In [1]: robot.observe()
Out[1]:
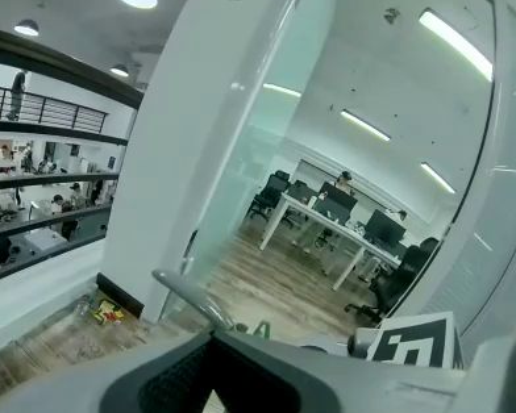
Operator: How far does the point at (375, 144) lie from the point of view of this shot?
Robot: 4.8 meters
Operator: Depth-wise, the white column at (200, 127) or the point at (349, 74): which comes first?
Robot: the white column at (200, 127)
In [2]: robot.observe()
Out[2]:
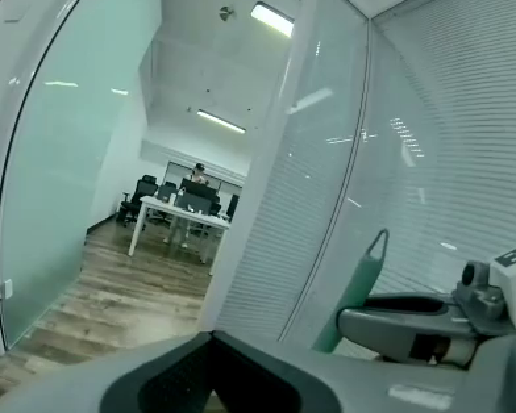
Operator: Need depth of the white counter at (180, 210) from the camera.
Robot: 2.6 meters
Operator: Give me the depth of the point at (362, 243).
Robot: 0.8 meters
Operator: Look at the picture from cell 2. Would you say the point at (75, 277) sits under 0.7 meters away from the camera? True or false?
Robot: false
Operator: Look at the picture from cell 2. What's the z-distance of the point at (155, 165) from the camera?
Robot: 4.5 meters
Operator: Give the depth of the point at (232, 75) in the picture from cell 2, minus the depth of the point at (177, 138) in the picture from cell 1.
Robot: 3.1 meters
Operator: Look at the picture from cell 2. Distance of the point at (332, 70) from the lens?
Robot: 0.9 meters
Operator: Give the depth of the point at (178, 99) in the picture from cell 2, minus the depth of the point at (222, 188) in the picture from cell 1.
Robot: 3.7 meters
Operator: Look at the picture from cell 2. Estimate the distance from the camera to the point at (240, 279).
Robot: 0.8 meters
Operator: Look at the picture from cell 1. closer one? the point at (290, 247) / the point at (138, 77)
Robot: the point at (290, 247)
